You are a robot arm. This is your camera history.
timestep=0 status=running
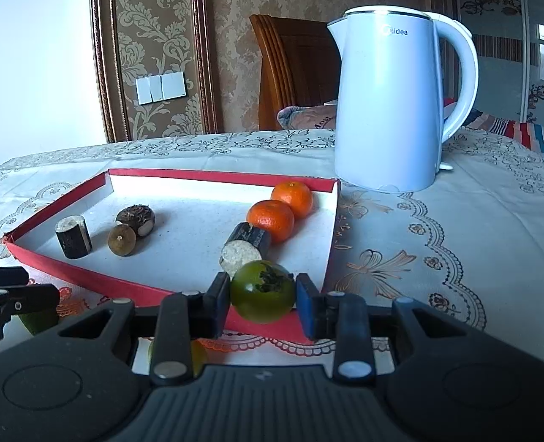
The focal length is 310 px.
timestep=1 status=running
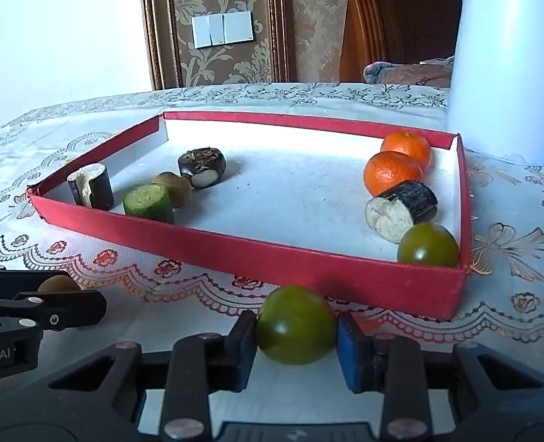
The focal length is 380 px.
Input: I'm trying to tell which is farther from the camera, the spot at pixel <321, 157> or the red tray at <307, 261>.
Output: the spot at pixel <321, 157>
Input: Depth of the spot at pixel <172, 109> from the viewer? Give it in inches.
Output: 21.8 in
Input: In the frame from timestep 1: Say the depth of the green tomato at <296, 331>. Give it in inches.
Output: 5.0 in
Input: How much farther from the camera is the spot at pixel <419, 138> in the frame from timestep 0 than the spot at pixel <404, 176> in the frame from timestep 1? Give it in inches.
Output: 4.1 in
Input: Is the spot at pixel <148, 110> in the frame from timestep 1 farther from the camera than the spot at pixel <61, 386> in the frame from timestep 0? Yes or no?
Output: yes
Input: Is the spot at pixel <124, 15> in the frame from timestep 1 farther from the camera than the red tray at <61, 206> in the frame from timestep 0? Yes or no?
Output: yes
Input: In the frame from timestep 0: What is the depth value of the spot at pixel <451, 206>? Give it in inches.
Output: 13.1 in
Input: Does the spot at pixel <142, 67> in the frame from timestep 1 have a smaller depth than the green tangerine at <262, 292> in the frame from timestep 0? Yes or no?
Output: no
